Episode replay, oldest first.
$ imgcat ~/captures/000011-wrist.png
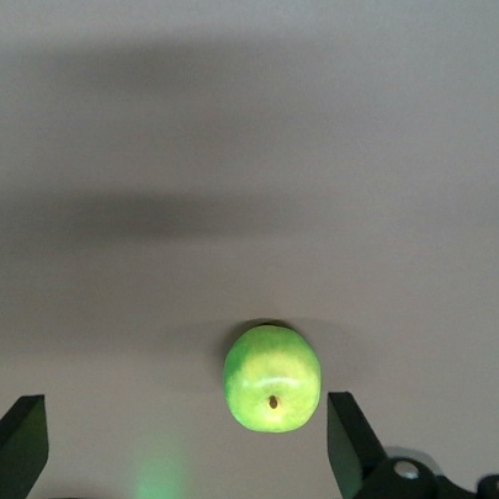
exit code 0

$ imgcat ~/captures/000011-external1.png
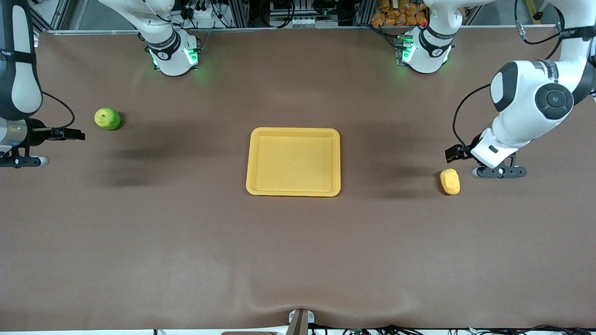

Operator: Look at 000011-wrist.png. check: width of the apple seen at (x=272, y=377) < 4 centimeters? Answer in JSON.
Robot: {"value": false}
